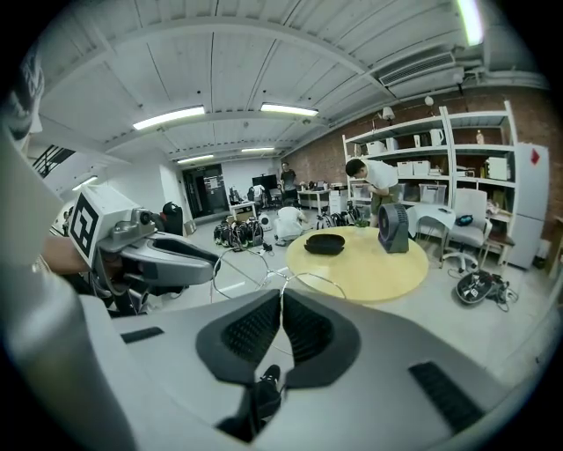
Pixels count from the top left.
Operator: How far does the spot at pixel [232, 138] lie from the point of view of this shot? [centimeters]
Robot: Roughly 372.9 cm.
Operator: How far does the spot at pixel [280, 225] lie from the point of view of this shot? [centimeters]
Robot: Roughly 213.3 cm.
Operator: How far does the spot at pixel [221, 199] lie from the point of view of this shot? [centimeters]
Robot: Roughly 521.5 cm.
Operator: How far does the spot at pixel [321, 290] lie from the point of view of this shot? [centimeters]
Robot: Roughly 33.2 cm.
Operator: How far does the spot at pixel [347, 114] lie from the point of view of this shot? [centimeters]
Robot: Roughly 265.9 cm.
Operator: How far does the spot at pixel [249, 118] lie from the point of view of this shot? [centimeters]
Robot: Roughly 240.8 cm.
